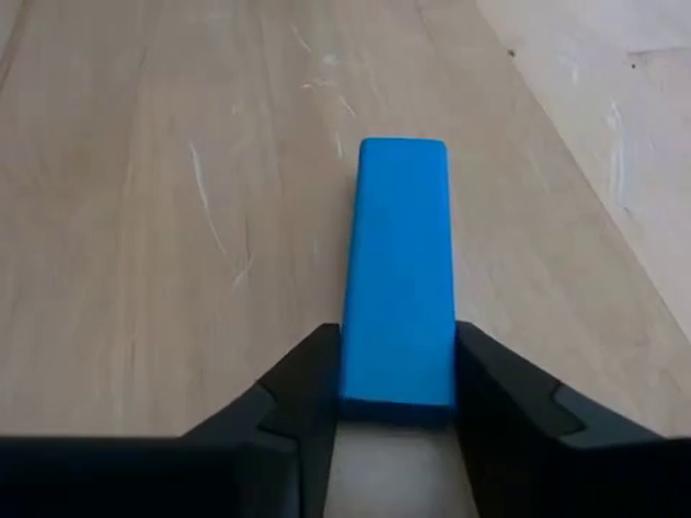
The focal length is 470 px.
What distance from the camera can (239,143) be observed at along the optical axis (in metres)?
0.137

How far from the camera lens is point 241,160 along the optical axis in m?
0.134

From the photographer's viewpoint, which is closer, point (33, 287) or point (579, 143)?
point (33, 287)

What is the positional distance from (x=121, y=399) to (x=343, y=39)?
13.4 centimetres

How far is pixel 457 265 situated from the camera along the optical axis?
0.386 ft

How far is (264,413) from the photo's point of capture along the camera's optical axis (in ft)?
0.214

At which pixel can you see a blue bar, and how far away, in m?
[398, 266], 0.106 m

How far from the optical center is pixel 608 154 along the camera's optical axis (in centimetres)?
13.9

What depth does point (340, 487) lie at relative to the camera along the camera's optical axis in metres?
0.090

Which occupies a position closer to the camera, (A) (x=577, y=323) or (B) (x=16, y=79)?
(A) (x=577, y=323)

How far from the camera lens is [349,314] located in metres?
0.100

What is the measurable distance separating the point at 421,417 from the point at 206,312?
53 mm

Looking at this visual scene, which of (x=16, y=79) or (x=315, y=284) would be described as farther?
(x=16, y=79)

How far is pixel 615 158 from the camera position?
139mm

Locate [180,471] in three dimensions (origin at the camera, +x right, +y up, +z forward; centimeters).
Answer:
(-1.3, -1.7, 3.7)

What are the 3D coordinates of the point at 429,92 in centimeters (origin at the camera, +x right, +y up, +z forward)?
(2.7, 5.4, 15.2)

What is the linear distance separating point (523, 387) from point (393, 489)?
3.6cm

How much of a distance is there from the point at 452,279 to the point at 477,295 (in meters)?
0.013
